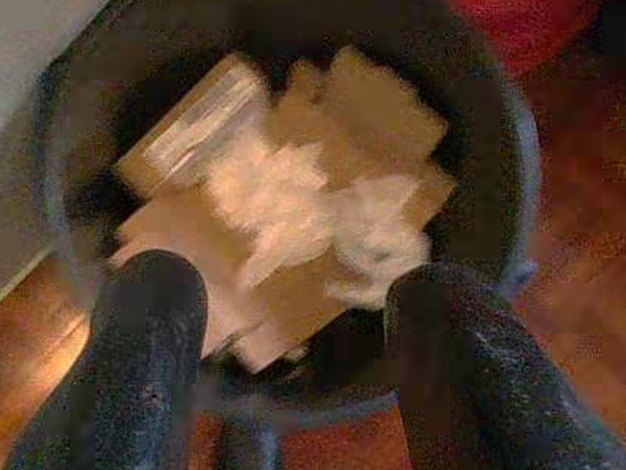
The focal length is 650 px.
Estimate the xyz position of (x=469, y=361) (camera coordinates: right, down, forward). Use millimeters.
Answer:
(18, 14, 74)

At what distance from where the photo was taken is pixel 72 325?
61.2 cm

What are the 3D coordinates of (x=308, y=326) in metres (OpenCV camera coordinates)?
(-0.005, 0.068, 0.478)

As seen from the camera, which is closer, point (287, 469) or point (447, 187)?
point (447, 187)

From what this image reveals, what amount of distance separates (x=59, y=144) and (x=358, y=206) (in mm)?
231

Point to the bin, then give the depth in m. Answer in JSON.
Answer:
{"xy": [279, 147], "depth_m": 0.540}

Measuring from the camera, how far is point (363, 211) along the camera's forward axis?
49.8 cm

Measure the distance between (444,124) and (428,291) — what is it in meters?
0.383

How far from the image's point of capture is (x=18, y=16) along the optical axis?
0.294 metres

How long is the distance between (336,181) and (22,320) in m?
0.339

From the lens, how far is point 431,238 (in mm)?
489

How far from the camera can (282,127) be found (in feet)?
1.763

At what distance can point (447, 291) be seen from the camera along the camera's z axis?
0.090m

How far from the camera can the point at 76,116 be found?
1.227 feet

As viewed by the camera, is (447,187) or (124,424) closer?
(124,424)

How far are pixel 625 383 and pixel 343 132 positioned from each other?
0.410 meters

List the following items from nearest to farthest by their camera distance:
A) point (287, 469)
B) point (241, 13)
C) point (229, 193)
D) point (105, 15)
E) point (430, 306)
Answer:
point (430, 306), point (105, 15), point (241, 13), point (229, 193), point (287, 469)

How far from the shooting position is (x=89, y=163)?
16.33 inches
